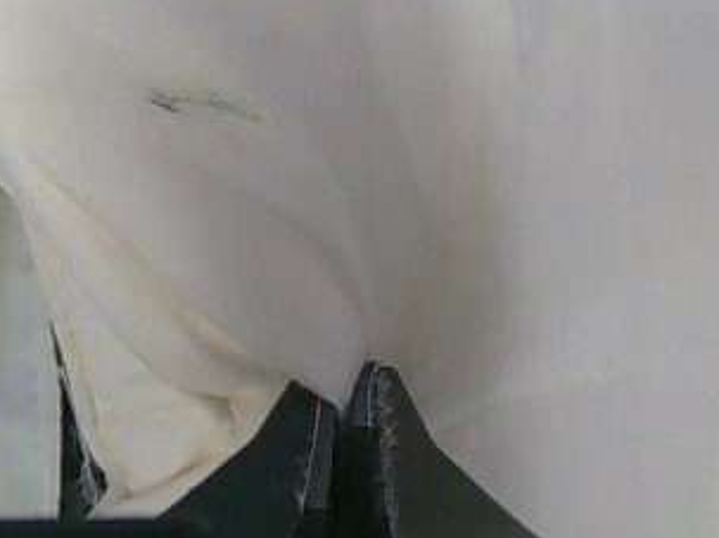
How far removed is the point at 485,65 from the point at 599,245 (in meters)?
0.07

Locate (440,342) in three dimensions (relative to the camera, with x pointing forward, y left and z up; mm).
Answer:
(292, -25, -23)

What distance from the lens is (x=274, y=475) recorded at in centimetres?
9.9

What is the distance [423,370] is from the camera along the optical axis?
292 mm

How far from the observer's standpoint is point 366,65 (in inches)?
10.57

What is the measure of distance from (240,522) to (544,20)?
0.23 meters

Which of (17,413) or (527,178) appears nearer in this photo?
(527,178)

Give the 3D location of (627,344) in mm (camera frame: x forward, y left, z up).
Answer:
(295, -85, -24)

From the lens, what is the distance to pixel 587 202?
11.42 inches

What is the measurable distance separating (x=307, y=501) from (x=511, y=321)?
8.31 inches

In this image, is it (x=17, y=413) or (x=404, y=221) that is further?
(x=17, y=413)

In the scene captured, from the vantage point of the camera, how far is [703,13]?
278 mm

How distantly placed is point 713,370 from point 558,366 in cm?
4.7

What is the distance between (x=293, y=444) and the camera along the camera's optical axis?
111mm

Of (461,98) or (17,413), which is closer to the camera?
(461,98)

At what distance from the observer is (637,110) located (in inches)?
11.22

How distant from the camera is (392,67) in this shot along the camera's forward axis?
0.896 ft

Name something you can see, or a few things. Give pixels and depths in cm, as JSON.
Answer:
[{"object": "pillow", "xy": [622, 65], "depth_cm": 28.4}]
